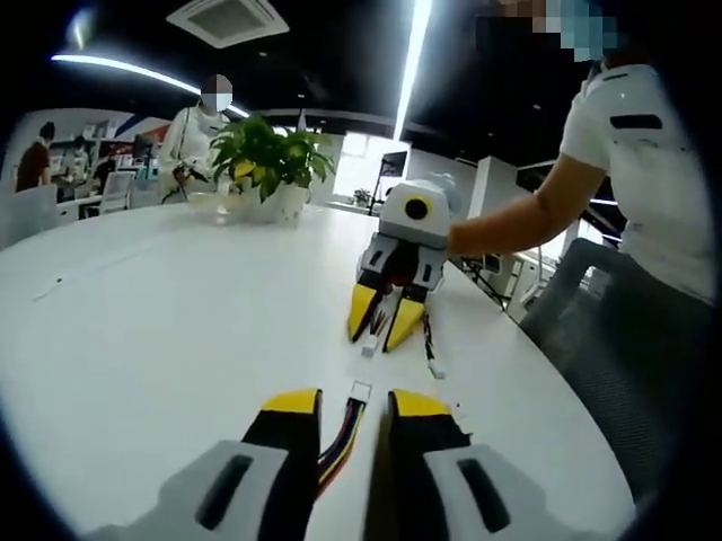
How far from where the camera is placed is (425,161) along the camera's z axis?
5.03m

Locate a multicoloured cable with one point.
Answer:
(339,442)

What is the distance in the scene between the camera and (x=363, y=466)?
0.278ft

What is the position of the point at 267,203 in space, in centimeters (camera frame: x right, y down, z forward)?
(-24.9, -21.8, 60.7)

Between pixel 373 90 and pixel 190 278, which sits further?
pixel 373 90

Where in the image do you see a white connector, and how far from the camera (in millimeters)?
(361,390), 129 millimeters

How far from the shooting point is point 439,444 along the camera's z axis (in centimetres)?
6.2

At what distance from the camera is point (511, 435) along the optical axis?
0.10m

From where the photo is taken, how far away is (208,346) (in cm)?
13.5

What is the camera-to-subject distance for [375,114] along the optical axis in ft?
13.43

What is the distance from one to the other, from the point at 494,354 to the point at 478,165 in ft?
19.71

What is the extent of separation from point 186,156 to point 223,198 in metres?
0.85

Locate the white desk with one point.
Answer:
(147,327)

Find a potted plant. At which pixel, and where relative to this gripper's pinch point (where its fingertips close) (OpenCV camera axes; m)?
(269,168), offset (-0.223, -0.339, 0.406)

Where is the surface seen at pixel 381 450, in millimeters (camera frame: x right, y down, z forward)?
(12, 83, 95)

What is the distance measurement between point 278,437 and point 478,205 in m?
5.45

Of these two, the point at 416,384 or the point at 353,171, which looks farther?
the point at 353,171

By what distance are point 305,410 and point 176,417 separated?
0.228 feet

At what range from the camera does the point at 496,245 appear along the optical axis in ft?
1.01

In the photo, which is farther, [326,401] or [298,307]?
[298,307]

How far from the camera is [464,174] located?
499.3cm
